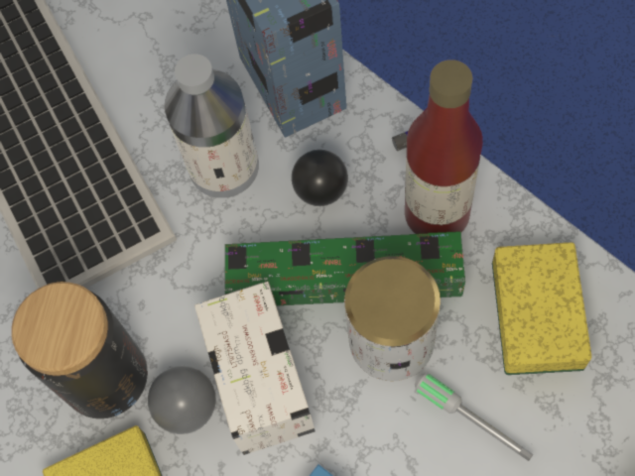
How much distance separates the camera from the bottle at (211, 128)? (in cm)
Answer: 86.0 cm
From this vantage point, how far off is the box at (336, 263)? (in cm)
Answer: 89.7 cm
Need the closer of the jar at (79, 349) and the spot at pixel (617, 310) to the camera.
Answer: the jar at (79, 349)
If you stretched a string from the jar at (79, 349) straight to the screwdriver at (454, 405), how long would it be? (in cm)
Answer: 31.0 cm
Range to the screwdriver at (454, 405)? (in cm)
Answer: 86.5 cm
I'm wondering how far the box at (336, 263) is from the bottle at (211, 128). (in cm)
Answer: 15.7 cm
